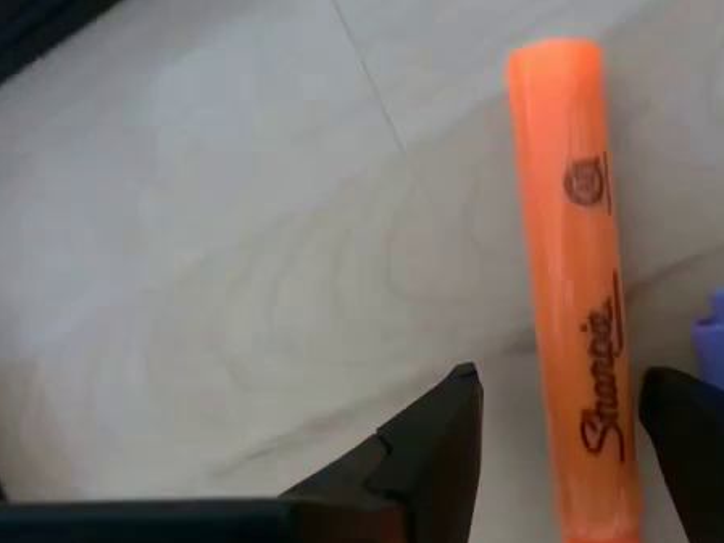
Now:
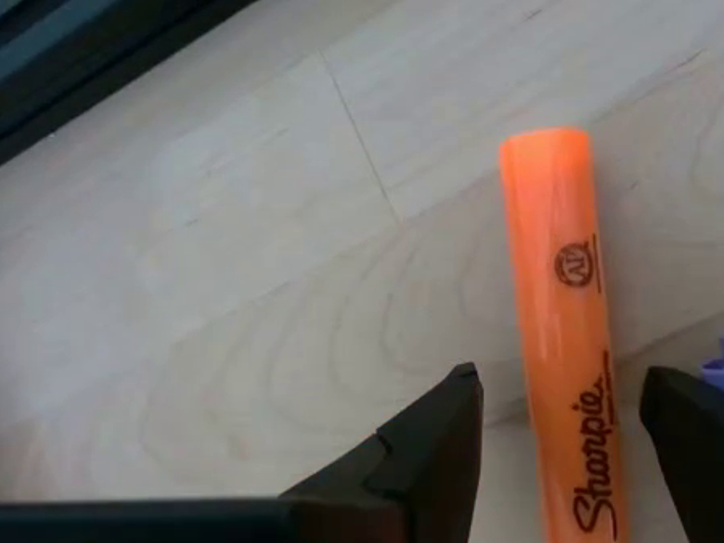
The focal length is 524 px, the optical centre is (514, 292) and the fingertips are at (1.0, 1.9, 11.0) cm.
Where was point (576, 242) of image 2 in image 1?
[586, 159]
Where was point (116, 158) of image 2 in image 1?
[110, 84]
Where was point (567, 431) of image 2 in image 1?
[575, 355]
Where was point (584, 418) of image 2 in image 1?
[593, 339]
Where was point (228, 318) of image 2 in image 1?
[226, 253]
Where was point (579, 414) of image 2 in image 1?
[588, 336]
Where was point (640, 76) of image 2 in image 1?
out of view
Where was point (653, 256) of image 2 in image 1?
[665, 180]
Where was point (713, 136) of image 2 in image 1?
out of view
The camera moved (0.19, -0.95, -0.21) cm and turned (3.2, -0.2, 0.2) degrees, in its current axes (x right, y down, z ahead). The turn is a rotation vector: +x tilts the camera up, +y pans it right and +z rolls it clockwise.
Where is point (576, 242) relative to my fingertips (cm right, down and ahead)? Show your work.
In image 1: (586, 159)
Lens distortion: small
Without the rotation = (586, 159) rotated by (-3.2, 0.2, -0.2) degrees = (587, 189)
Shift in y = 189 − 242 = -53 px
Pixels from centre = 189 − 292 = -103 px
Depth = (focal length × move down − pixels from centre × move ahead) ÷ shift = (524 × (-0.95) − (-103) × (-0.21)) ÷ (-53) = (-497.8 − 21.63) ÷ (-53) = -519.43 ÷ (-53) = 9.8 cm
Right of the camera = (x − centre x) × depth ÷ focal length = (576 − 514) × 9.8 ÷ 524 = 1.2 cm
Down from the camera = (y − centre y) × depth ÷ focal length = (242 − 292) × 9.8 ÷ 524 = -0.9 cm
From the fingertips = (right, down, depth) − fingertips = (1.2, -0.9, 9.8) − (1.0, 1.9, 11.0) = (0.2, -2.8, -1.2) cm
Between the fingers? no
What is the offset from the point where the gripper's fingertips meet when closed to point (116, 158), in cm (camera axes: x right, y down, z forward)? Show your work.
In image 1: (110, 84)
Lens distortion: small
Without the rotation = (110, 84) rotated by (-3.2, 0.2, -0.2) degrees = (120, 119)
Shift in y = 119 − 158 = -39 px
Pixels from centre = 119 − 292 = -173 px
Depth = (focal length × move down − pixels from centre × move ahead) ÷ shift = (524 × (-0.95) − (-173) × (-0.21)) ÷ (-39) = (-497.8 − 36.33) ÷ (-39) = -534.13 ÷ (-39) = 13.7 cm
Right of the camera = (x − centre x) × depth ÷ focal length = (116 − 514) × 13.7 ÷ 524 = -10.4 cm
Down from the camera = (y − centre y) × depth ÷ focal length = (158 − 292) × 13.7 ÷ 524 = -3.5 cm
From the fingertips = (right, down, depth) − fingertips = (-10.4, -3.5, 13.7) − (1.0, 1.9, 11.0) = (-11.4, -5.4, 2.7) cm
Between the fingers? no
